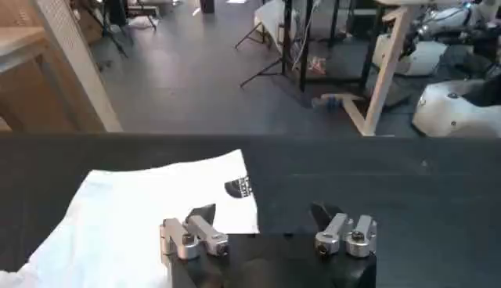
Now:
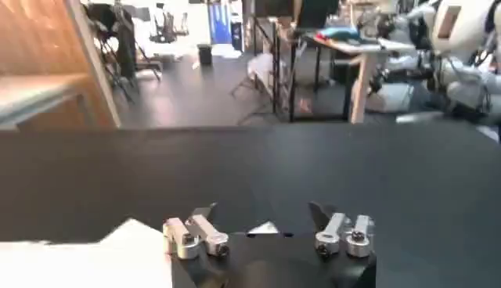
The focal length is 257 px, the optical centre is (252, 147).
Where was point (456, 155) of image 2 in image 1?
out of view
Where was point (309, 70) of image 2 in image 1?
[324, 22]
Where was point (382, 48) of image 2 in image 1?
[430, 0]
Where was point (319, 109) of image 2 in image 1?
[334, 70]
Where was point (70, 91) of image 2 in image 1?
[21, 52]
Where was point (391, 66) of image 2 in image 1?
[432, 22]
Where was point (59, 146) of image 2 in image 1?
out of view
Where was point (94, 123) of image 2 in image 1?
[64, 92]
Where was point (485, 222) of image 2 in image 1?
out of view
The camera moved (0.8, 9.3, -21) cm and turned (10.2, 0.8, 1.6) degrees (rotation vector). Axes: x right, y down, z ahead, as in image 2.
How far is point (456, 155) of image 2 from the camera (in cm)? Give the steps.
Match in image 1: out of view, so can't triangulate
Depth by eye ≈ 40.9 cm
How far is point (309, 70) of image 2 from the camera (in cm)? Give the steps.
Match in image 1: (324, 22)
Lens distortion: small
With the camera's turn undone = (324, 22) rotated by (-10.2, -0.8, -1.6) degrees = (313, 73)
Parallax in x = 313 - 309 = 4 px, too small to triangulate
Depth by eye ≈ 400.4 cm
